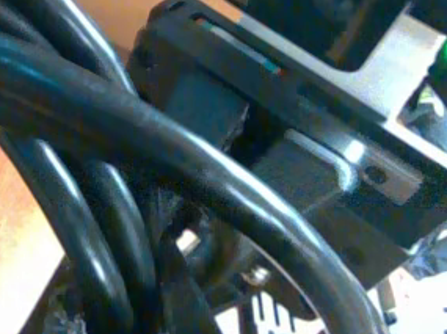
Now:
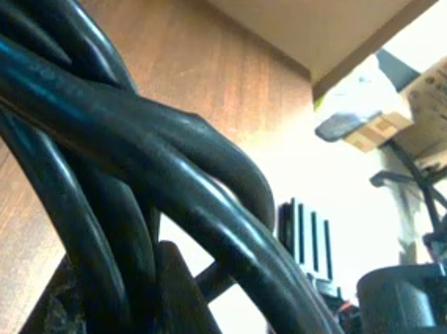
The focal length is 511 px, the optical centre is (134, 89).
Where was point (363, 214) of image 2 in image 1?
hidden
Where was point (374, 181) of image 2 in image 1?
hidden
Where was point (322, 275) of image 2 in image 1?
[285, 330]
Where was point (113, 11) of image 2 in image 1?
hidden
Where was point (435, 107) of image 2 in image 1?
hidden
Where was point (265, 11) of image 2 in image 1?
hidden
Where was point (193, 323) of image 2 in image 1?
on the gripper
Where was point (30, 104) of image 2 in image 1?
on the gripper
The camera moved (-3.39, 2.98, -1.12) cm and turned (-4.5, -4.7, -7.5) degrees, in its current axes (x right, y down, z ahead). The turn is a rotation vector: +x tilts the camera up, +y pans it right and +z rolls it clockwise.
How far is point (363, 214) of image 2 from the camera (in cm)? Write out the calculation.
Same point in image 1: hidden, so can't triangulate
Depth ≈ 222.0 cm
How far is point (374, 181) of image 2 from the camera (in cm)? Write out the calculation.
Same point in image 1: hidden, so can't triangulate
Depth ≈ 244.8 cm
